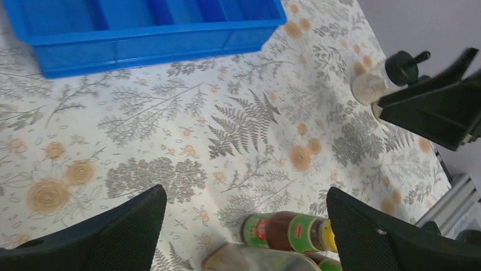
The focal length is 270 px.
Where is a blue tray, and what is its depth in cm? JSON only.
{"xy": [89, 36], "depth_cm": 29.7}
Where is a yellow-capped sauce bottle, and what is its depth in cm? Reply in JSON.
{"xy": [284, 231], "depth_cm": 30.3}
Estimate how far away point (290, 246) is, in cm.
29.6
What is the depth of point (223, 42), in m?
0.425
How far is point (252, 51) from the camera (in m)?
0.487
